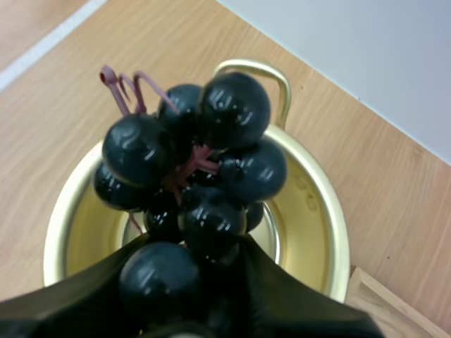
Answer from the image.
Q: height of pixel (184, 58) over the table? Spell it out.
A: Zero centimetres
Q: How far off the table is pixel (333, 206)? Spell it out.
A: Eight centimetres
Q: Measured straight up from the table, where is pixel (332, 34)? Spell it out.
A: Four centimetres
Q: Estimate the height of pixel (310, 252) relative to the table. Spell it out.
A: Five centimetres
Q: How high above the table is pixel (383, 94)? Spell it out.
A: Two centimetres
